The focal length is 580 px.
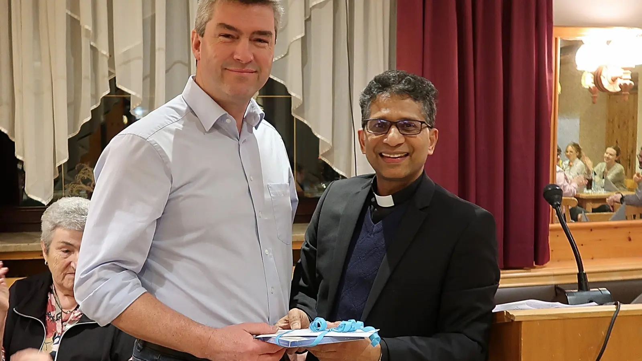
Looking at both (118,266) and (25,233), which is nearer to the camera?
(118,266)

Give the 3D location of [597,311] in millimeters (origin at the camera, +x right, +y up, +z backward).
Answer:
(678, -322, -1416)

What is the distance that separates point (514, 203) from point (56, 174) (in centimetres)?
234

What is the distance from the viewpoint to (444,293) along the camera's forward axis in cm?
152

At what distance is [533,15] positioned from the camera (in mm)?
3018

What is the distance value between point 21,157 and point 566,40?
2.92m

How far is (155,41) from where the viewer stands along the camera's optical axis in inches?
111

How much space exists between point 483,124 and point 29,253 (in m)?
2.33

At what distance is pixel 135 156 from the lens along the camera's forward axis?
118cm

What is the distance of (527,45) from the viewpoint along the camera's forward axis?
9.96ft

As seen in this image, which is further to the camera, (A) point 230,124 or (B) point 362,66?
(B) point 362,66

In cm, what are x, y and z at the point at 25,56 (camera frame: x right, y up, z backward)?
(-139, 58, -271)

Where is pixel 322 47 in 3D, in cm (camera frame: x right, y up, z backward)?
(1, 69, -299)

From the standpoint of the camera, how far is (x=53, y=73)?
273 cm

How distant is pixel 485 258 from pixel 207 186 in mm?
749

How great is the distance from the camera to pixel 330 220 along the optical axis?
1764 millimetres

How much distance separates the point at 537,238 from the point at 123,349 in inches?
86.0

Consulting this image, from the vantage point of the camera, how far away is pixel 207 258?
4.14ft

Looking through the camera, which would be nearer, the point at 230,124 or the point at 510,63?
the point at 230,124

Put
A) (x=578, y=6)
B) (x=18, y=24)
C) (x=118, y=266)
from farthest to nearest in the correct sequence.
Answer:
(x=578, y=6)
(x=18, y=24)
(x=118, y=266)

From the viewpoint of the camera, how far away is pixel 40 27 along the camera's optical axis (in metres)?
2.74

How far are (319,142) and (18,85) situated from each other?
4.91 ft

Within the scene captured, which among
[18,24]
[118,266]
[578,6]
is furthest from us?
[578,6]
